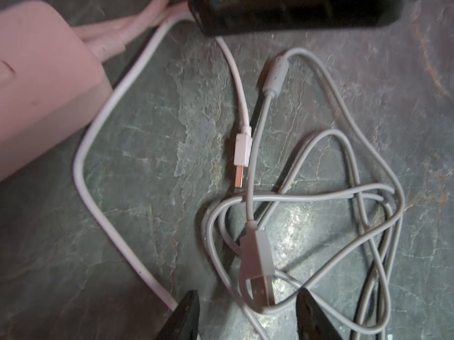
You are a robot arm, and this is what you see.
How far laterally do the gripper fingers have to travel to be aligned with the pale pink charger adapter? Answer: About 8.9 centimeters to the left.
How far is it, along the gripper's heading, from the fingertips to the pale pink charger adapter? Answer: I'd say 3.2 centimeters.
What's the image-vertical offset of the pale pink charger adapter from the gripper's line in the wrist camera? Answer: Shift 8.0 centimeters up to line up.
